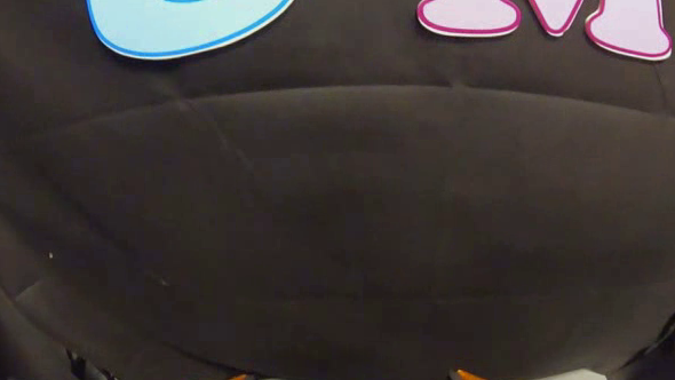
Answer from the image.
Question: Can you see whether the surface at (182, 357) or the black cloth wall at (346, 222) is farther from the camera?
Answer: the surface at (182, 357)

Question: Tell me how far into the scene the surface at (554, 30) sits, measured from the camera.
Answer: about 34.5 cm

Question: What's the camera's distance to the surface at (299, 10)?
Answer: about 36.1 cm

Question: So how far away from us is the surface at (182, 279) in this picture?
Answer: about 54.8 cm

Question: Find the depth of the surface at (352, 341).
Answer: about 60.5 cm

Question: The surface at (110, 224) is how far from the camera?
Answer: about 50.2 cm

